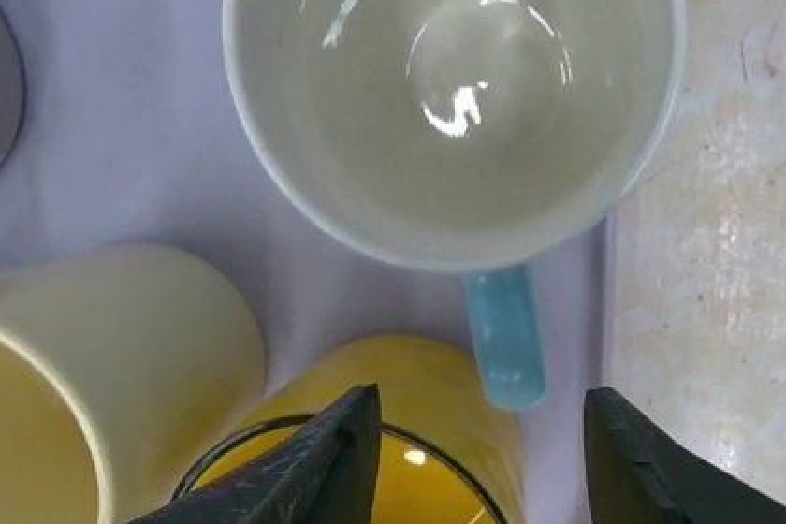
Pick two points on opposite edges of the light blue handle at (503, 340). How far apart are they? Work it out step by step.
True size ≈ 1.4 cm
Endpoints: (473, 346), (540, 335)
Size in pixels = √((540 − 473)² + (346 − 335)²) = 68 px
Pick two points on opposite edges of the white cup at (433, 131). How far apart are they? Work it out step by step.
True size ≈ 7.5 cm
Endpoints: (247, 131), (663, 131)
Size in pixels = 663 − 247 = 416 px
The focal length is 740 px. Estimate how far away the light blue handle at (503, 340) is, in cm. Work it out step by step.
Distance = focal length × true size ÷ size in pixels = 740 × 1.4 ÷ 68 = 15.2 cm
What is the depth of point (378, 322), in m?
0.25
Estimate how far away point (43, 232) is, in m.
0.24
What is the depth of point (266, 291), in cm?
24.6
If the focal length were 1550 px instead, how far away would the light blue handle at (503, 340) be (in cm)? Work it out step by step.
Distance = focal length × true size ÷ size in pixels = 1550 × 1.4 ÷ 68 = 31.9 cm
